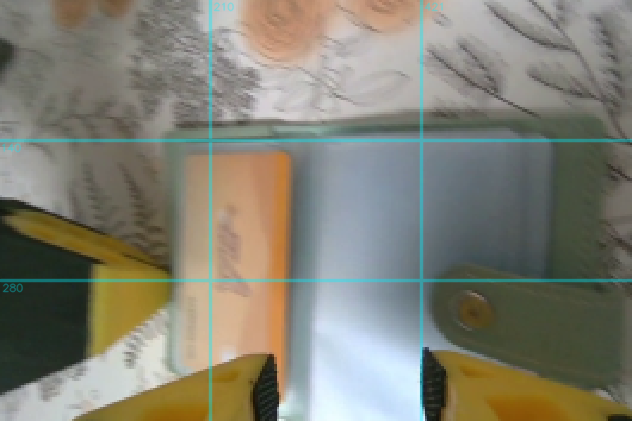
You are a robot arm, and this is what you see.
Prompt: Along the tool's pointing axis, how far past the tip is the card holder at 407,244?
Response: 0.044m.

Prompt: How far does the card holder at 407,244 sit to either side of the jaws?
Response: Right: 0.018m.

